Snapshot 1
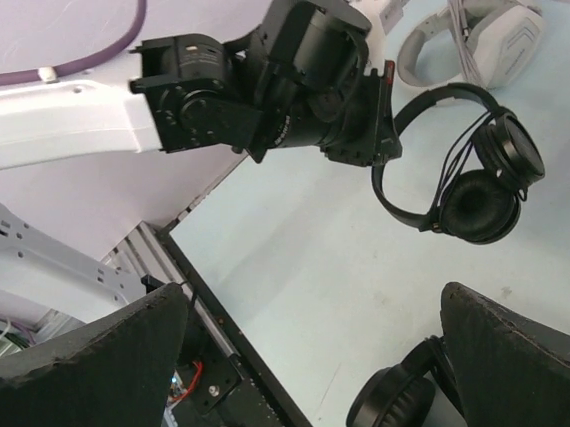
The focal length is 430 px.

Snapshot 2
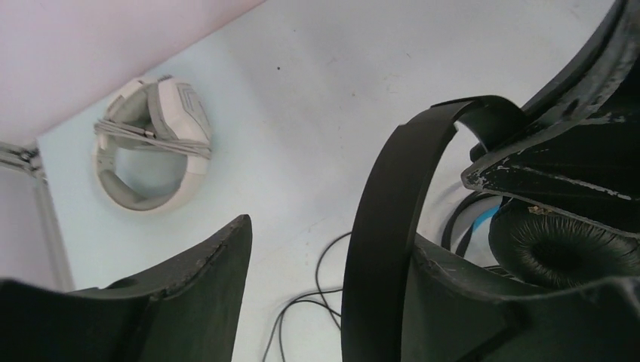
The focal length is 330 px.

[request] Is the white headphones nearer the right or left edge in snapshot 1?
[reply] right
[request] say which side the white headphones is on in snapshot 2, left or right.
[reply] left
